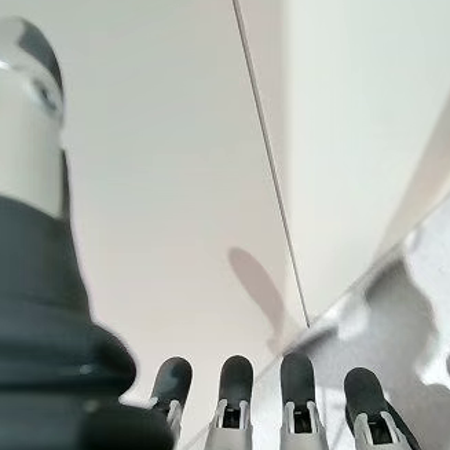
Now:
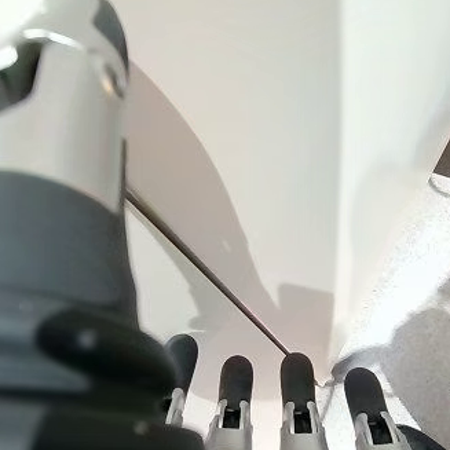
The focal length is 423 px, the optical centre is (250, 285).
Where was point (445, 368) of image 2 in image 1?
[429, 351]
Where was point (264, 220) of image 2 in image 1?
[306, 55]
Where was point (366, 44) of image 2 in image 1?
out of view
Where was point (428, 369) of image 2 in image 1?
[413, 347]
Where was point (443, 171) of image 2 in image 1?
out of view
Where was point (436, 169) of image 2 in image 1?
out of view
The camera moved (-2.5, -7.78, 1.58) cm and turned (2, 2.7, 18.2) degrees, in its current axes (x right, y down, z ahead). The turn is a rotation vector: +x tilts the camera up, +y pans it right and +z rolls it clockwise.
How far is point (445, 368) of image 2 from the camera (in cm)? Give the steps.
Same point in image 1: (429, 351)
Lens distortion: small
Without the rotation = (429, 351) rotated by (-2, -2.7, -18.2) degrees = (421, 309)
Parallax in y = 309 - 368 = -59 px
Pixels from centre = 309 - 285 = 24 px
Depth = (focal length * move down - pixels from centre * move ahead) / parallax = (423 * (-7.78) - 24 * 1.58) / (-59) = (-3290.94 - 37.92) / (-59) = -3328.86 / (-59) = 56.4 cm
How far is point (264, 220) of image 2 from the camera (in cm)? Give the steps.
Same point in image 1: (306, 55)
Lens distortion: small
Without the rotation = (306, 55) rotated by (-2, -2.7, -18.2) degrees = (215, 71)
Parallax in y = 71 - 220 = -149 px
Pixels from centre = 71 - 285 = -214 px
Depth = (focal length * move down - pixels from centre * move ahead) / parallax = (423 * (-7.78) - (-214) * 1.58) / (-149) = (-3290.94 - (-338.12)) / (-149) = -2952.82 / (-149) = 19.8 cm
